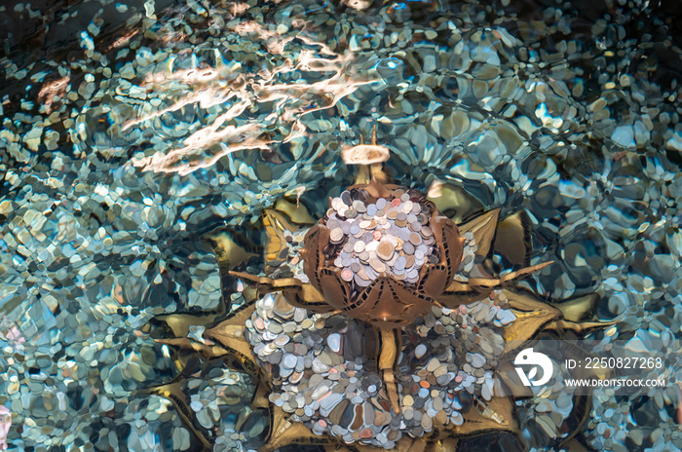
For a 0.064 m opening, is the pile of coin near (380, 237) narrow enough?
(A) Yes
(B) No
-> B
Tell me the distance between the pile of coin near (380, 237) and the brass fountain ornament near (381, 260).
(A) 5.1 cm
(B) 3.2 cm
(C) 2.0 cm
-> B
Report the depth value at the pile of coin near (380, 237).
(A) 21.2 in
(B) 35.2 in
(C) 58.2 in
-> C
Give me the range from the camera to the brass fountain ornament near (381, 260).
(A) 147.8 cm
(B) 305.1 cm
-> A
